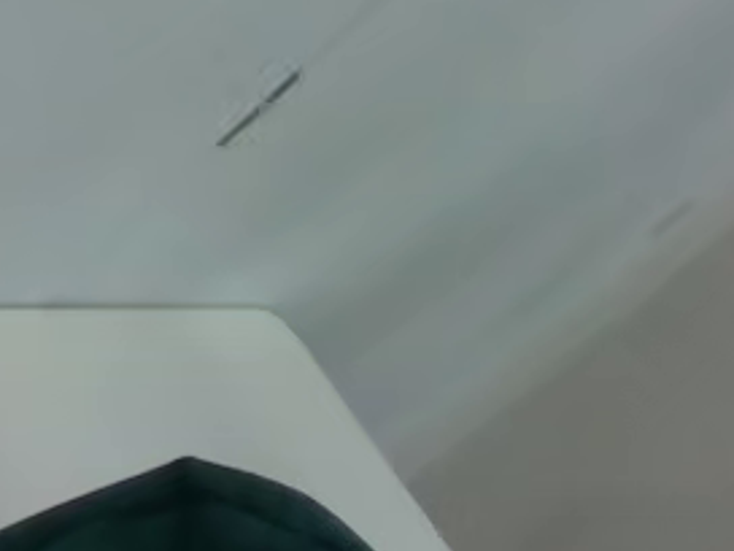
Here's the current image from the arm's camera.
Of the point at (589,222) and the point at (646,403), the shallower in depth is the point at (589,222).
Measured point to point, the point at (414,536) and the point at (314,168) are 8.3 inches apart.
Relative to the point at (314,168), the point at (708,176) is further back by 20.9 inches.
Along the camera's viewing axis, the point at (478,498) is 63.5 inches out.
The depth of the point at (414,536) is 31.8 inches.
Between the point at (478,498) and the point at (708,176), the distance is 19.8 inches.
